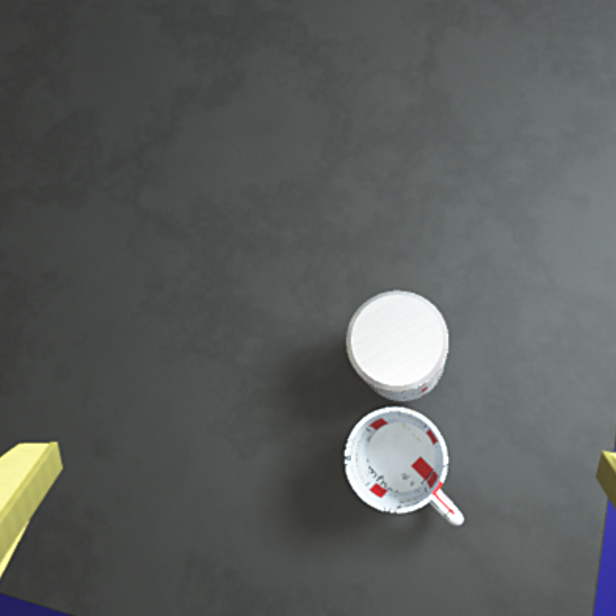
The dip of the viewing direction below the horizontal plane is 73 degrees.
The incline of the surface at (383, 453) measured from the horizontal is 0 degrees.
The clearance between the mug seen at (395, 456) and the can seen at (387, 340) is 1.1 centimetres.
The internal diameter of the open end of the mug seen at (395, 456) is 6.9 centimetres.
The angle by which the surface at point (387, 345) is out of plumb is 90 degrees.
